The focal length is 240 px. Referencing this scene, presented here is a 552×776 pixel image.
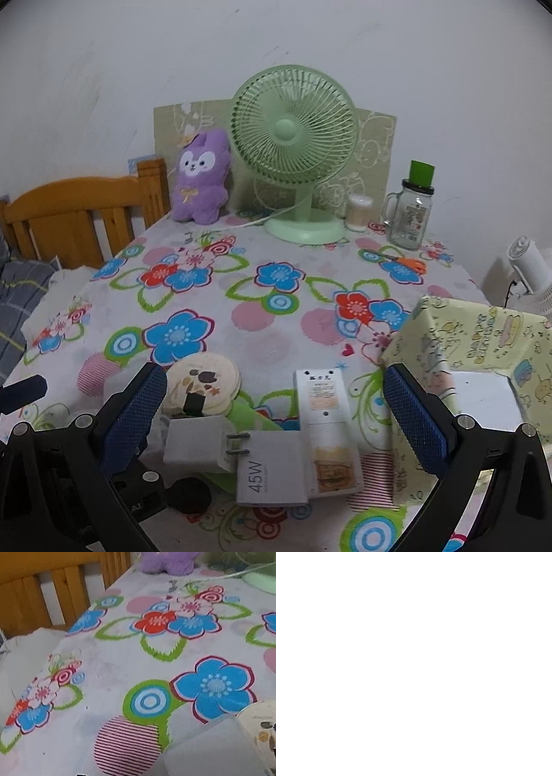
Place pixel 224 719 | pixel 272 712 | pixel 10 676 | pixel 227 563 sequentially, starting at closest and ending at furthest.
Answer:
pixel 224 719
pixel 272 712
pixel 10 676
pixel 227 563

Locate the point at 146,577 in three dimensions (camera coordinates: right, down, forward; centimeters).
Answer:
(1.1, -18.7, 50.0)

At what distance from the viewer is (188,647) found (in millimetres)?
282

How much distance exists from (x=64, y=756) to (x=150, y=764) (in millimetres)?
77

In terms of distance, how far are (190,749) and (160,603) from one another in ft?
0.96

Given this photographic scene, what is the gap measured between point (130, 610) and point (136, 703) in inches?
7.73

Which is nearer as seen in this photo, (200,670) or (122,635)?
(200,670)

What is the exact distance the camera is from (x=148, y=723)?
0.671 ft

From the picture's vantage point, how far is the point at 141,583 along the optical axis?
1.558ft

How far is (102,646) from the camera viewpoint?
1.020ft

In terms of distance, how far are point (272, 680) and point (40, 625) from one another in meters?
0.75

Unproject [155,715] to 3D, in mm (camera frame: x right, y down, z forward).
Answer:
(16, 46, 210)

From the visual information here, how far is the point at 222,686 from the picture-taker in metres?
0.23

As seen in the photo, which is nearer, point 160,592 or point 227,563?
point 160,592

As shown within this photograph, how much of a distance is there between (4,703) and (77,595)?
1.332 feet

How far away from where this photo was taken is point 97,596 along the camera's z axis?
0.69 m

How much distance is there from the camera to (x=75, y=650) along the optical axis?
0.31 m

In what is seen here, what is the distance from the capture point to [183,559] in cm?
47.1

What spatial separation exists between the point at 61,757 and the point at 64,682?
3.78 inches

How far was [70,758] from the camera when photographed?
0.19m

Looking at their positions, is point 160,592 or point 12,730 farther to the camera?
point 160,592

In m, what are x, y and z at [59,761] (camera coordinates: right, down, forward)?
(-0.071, 0.079, 0.189)

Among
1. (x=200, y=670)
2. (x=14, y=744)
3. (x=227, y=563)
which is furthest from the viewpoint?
(x=227, y=563)
